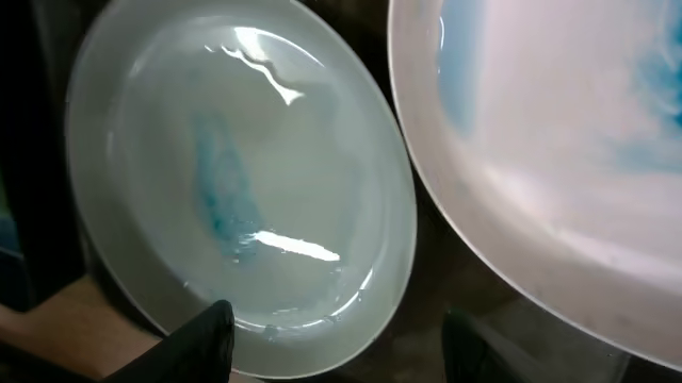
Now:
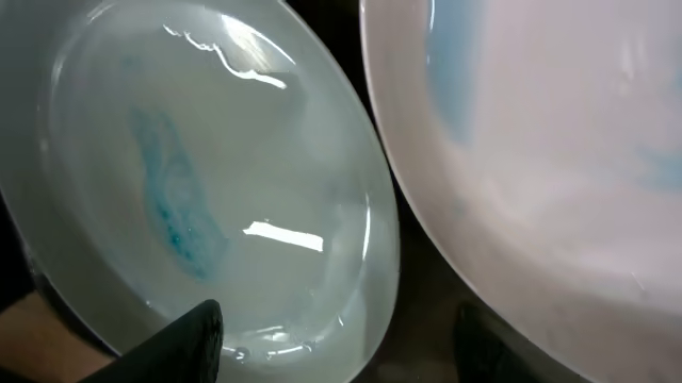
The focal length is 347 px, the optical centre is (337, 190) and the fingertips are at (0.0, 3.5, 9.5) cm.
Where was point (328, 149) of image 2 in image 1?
[357, 147]
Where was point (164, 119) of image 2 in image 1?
[218, 123]
